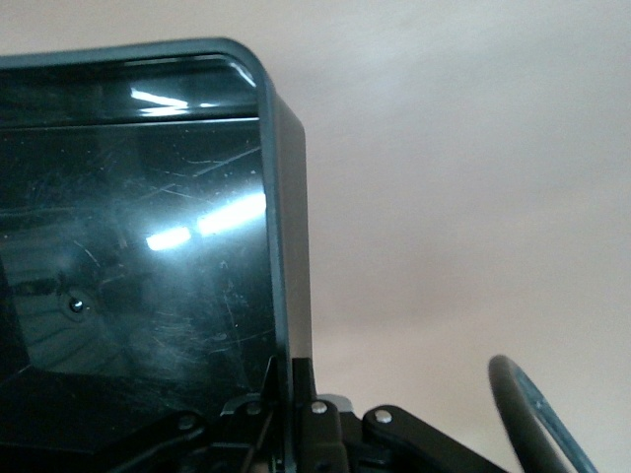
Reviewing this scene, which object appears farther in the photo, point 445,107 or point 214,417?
point 445,107

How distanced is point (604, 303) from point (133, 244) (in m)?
0.483

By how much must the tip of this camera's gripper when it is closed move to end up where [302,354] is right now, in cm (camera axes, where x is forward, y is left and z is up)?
(0.0, -0.4, 1.0)

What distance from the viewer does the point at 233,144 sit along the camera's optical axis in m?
0.207

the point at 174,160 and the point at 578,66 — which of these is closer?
the point at 174,160

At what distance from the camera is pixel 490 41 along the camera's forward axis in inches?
13.19

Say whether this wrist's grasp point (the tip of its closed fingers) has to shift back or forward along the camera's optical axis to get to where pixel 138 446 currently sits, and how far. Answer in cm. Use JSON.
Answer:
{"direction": "back", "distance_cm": 6.5}

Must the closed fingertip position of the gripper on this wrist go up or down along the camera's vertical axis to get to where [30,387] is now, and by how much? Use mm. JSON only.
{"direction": "down", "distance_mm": 45}

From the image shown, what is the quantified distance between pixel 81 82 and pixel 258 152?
0.085 meters

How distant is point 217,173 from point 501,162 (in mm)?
284

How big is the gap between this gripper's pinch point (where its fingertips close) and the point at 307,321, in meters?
0.025

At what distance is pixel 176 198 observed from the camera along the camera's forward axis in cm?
21.9

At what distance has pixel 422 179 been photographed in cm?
36.6

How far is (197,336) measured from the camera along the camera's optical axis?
239mm

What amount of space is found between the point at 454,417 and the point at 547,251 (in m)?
0.220

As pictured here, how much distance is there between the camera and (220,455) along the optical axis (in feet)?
0.293

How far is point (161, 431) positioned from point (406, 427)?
0.224 ft

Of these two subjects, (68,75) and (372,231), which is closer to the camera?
(68,75)

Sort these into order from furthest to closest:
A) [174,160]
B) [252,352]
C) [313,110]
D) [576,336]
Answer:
[576,336] > [313,110] > [252,352] > [174,160]

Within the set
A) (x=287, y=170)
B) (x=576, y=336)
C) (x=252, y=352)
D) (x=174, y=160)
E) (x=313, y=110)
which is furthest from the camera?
(x=576, y=336)

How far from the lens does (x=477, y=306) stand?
0.412 m

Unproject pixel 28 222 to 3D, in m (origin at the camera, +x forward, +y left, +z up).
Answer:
(0.235, 0.180, 0.010)

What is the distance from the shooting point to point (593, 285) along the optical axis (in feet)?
1.374

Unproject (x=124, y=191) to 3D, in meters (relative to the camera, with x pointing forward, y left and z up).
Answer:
(0.222, 0.113, 0.027)

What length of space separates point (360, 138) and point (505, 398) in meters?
0.239

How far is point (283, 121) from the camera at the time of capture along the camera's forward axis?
12.1 cm

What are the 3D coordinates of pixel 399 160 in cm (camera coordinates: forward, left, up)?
(35.8, -7.7, 7.3)
